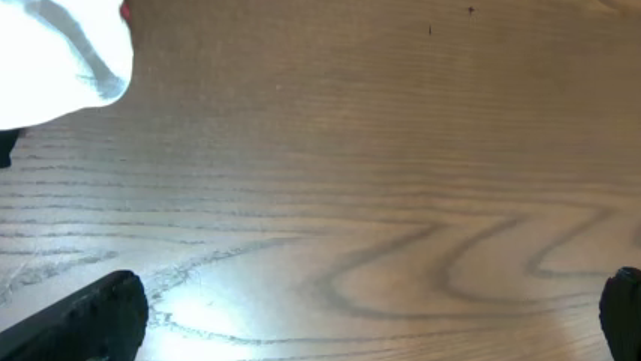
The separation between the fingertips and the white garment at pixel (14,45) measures 15.5 cm.
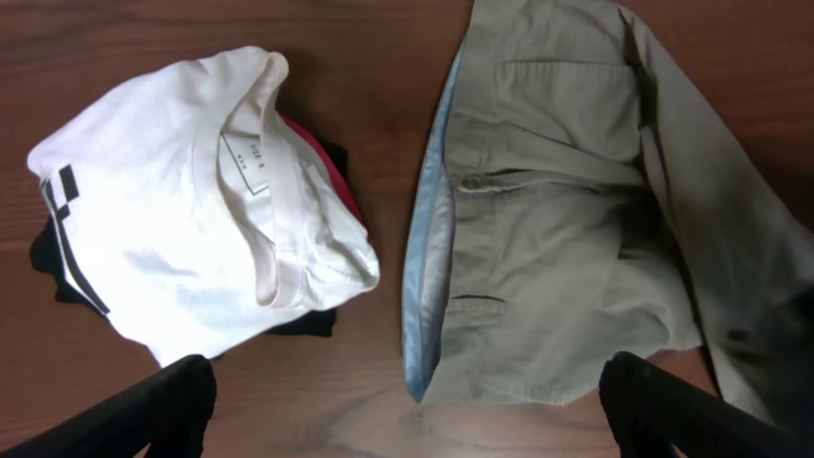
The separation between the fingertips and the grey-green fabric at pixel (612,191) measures 38.3 cm.
